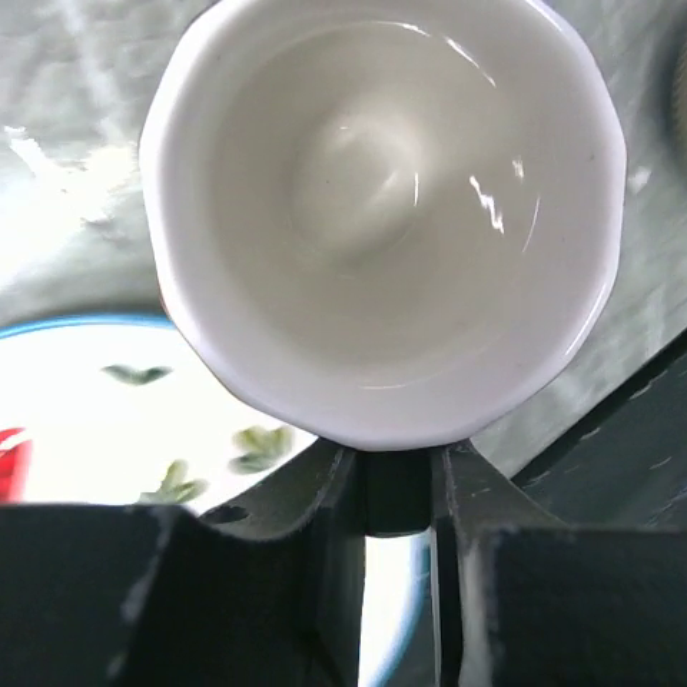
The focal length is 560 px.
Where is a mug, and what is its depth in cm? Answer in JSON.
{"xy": [382, 179], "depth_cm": 12.2}
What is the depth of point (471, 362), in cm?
10.8
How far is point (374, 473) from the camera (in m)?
0.110
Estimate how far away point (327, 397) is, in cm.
10.0
